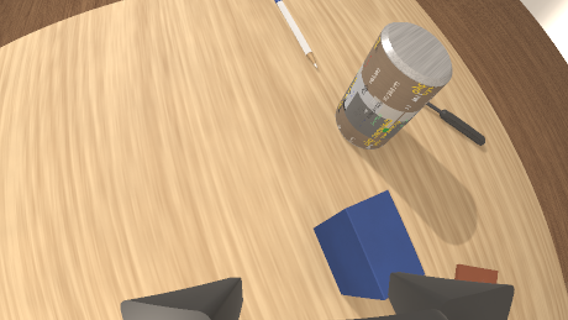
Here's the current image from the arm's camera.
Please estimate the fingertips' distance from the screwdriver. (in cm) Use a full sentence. From the fingertips, the distance to the screwdriver comes to 30.1 cm.
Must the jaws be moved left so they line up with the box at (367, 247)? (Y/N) N
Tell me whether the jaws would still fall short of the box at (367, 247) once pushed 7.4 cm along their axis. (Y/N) N
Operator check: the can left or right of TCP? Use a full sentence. To bring the tool in line with the can, nudge it right.
